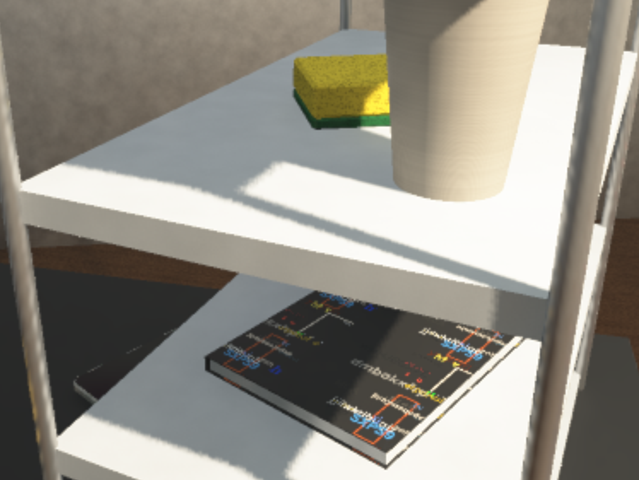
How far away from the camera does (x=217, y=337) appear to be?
0.51 m

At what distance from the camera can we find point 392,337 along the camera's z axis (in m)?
0.49

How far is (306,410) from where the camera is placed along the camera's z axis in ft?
1.41

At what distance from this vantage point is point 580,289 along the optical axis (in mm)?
260

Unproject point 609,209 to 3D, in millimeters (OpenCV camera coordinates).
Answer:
(237, -26, 668)

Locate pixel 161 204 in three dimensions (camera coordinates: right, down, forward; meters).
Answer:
(-0.068, -0.015, 0.335)

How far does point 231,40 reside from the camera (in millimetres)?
2818

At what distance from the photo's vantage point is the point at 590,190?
0.24 meters

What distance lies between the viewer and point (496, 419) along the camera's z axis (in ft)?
1.46

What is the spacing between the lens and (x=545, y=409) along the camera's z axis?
28.0cm

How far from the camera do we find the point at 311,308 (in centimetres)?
52.4
